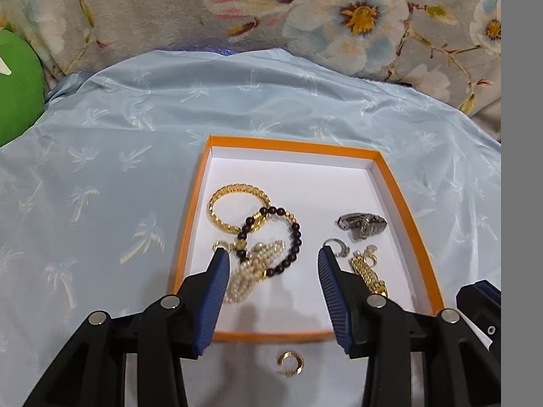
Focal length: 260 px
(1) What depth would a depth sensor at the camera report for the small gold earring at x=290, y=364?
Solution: 15.5 cm
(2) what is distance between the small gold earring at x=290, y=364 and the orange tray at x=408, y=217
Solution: 17.4 cm
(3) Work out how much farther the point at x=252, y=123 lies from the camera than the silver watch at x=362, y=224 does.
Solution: 11.8 cm
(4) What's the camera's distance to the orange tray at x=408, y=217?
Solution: 21.9 cm
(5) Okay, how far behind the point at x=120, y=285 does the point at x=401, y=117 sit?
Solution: 16.6 cm
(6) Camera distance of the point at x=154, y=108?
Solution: 34.2 cm
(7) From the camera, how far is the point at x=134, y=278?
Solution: 19.1 cm
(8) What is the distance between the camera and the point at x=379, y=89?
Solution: 38.0 cm
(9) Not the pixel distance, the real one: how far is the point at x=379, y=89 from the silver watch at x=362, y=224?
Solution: 29.9 cm
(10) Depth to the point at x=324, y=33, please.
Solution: 34.9 cm
